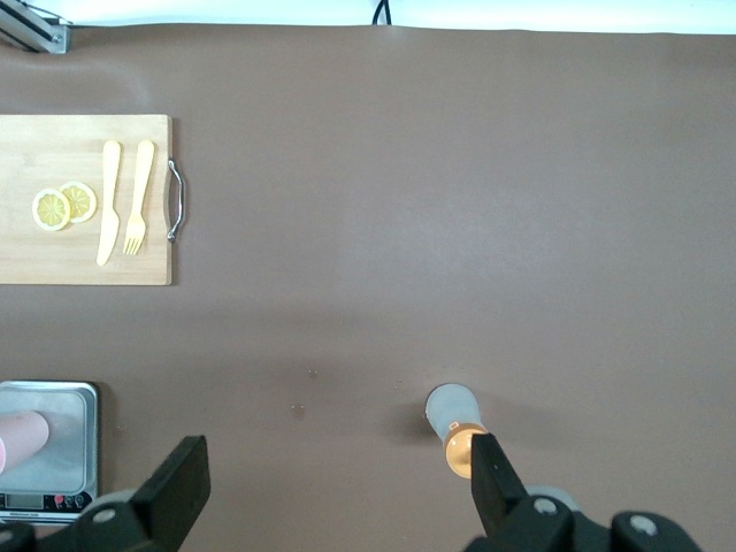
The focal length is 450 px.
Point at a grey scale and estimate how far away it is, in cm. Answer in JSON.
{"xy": [52, 450], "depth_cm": 61.2}
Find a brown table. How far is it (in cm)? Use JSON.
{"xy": [460, 173], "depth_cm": 61.2}
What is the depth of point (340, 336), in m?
0.626
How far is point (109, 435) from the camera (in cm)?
64.6
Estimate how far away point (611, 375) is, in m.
0.606
